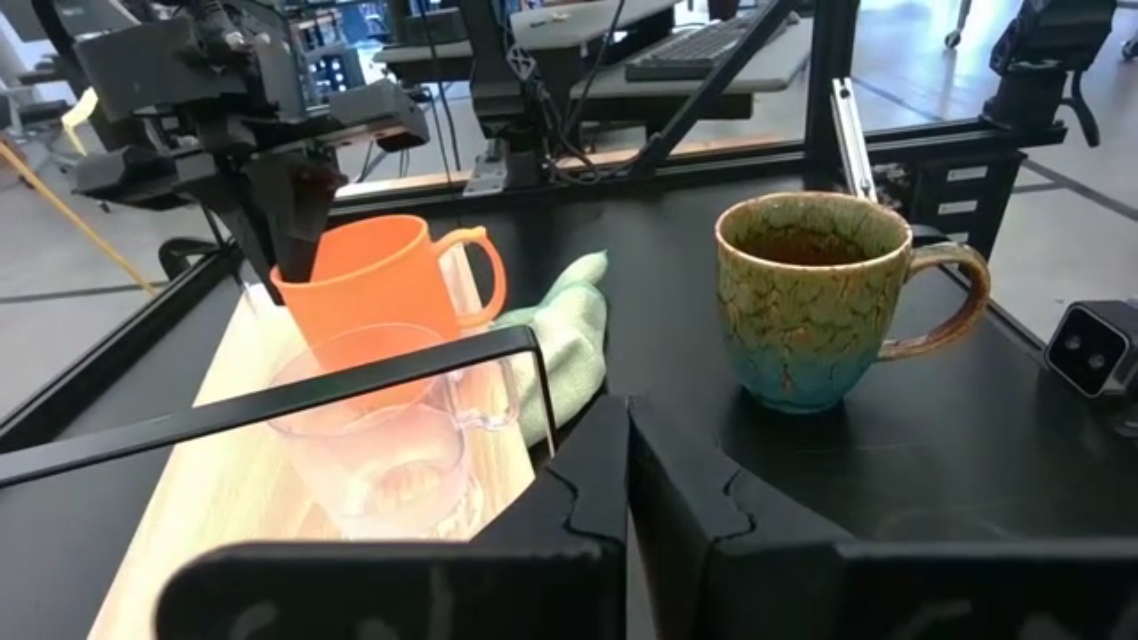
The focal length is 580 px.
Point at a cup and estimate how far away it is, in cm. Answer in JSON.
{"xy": [785, 287], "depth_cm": 29.7}
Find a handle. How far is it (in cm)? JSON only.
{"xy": [950, 251], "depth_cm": 30.9}
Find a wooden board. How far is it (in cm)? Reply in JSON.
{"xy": [216, 505], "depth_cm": 30.7}
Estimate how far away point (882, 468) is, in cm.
32.7
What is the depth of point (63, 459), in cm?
12.8
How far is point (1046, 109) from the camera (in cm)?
70.4
